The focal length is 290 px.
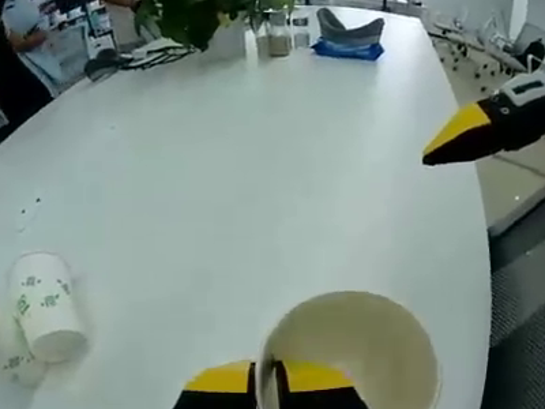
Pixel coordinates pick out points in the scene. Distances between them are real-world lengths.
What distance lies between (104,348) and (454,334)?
0.296m

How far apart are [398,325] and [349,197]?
0.198m

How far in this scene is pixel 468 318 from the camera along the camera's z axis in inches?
7.52

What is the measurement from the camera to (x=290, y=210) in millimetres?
292

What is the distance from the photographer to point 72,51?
1.593m

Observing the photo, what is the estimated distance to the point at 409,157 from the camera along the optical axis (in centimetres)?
34.3

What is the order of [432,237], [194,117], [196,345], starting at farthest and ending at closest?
[194,117] > [432,237] > [196,345]

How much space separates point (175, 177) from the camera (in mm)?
346

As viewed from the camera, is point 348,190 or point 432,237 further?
point 348,190

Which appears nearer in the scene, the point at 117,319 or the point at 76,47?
the point at 117,319

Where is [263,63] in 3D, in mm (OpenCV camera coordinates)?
(-19, -340, 638)

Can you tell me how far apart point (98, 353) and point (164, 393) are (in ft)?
0.241

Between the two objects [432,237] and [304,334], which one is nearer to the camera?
[304,334]

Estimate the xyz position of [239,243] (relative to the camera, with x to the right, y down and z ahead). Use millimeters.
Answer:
(-31, 36, 267)

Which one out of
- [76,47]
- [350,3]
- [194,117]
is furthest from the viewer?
[350,3]

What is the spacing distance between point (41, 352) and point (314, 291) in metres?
0.239

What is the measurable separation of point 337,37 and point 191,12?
351 mm

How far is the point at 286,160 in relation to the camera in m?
0.350

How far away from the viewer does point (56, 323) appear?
0.163 m

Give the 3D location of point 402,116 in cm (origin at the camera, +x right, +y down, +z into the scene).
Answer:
(21.0, -14.5, 41.9)

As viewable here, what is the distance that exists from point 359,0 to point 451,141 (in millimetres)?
3543

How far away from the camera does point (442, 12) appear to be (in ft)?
11.230

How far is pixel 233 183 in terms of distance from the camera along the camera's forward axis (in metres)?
0.328
